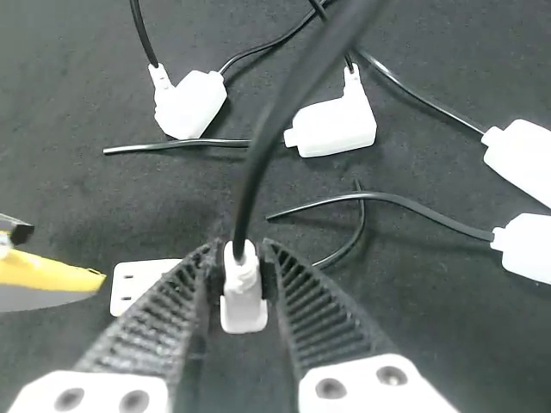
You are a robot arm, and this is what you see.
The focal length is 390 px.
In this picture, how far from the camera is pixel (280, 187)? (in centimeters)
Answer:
24.7 cm
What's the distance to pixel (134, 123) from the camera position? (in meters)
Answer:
0.293 m
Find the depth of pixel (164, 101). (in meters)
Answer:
0.256 m
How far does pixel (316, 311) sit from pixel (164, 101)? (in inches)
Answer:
7.9 in
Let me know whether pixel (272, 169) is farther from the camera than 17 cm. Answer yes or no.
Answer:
yes
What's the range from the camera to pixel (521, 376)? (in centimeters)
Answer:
18.1 cm
